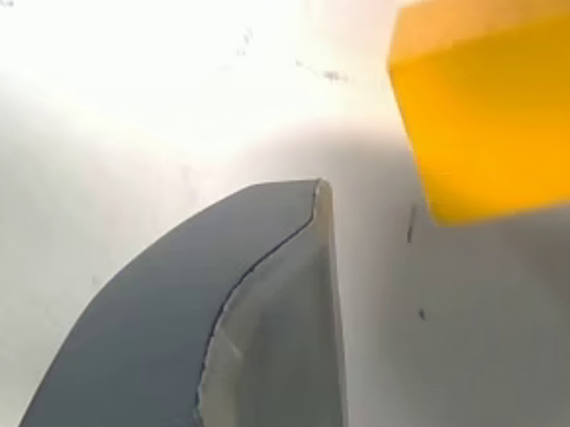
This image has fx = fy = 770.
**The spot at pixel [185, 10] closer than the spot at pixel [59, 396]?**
no

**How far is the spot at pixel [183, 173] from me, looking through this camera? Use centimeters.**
22.3 centimetres

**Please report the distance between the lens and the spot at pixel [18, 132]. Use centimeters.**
22.6 centimetres

